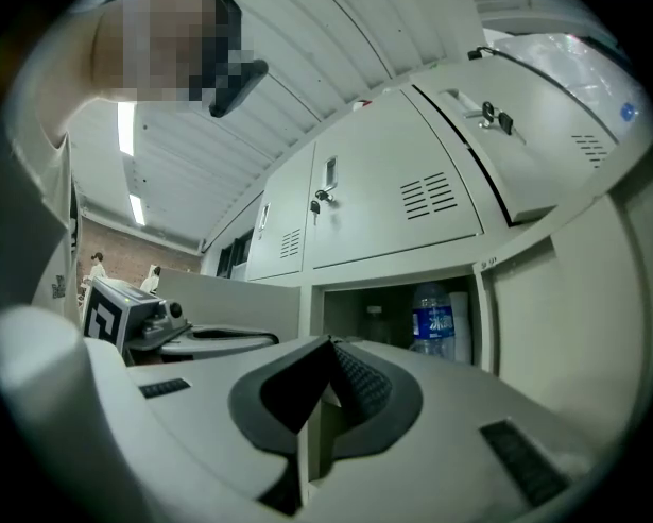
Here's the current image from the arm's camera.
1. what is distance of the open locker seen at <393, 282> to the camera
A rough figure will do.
210 millimetres.
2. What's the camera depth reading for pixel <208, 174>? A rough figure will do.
1657 millimetres.
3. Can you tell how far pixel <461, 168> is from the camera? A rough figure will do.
156 millimetres.
